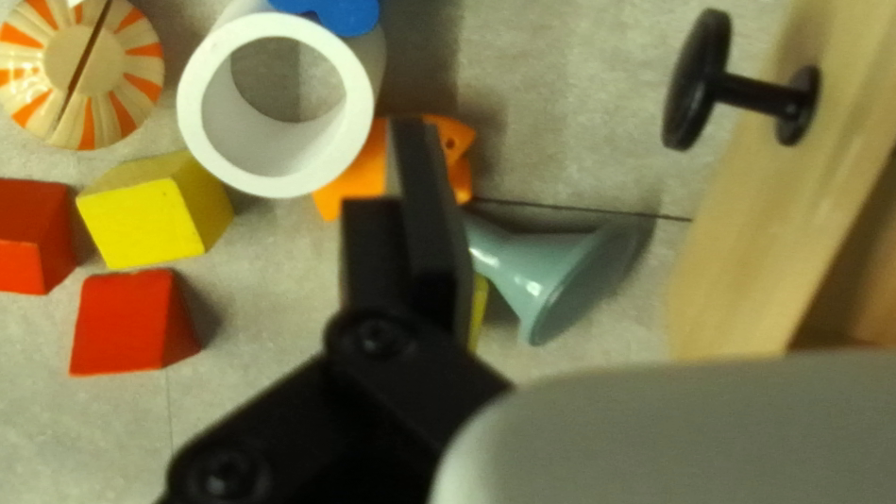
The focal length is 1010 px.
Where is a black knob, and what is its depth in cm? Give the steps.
Pixel: (706, 85)
Edge pixels: (673, 72), (811, 118)
Apparent size = sqrt((811 - 673)^2 + (118 - 72)^2) = 145 px
Physical size ≈ 3.0 cm
Distance = focal length * physical size / apparent size = 1010 * 3.0 / 145 = 20.9 cm
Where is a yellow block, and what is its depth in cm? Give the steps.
Pixel: (159, 216)
Edge pixels: (144, 159), (166, 261)
Apparent size = sqrt((166 - 144)^2 + (261 - 159)^2) = 104 px
Physical size ≈ 3.7 cm
Distance = focal length * physical size / apparent size = 1010 * 3.7 / 104 = 35.9 cm
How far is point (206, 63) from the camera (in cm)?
31.5
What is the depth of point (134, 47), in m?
0.330
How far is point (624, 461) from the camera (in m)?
0.074
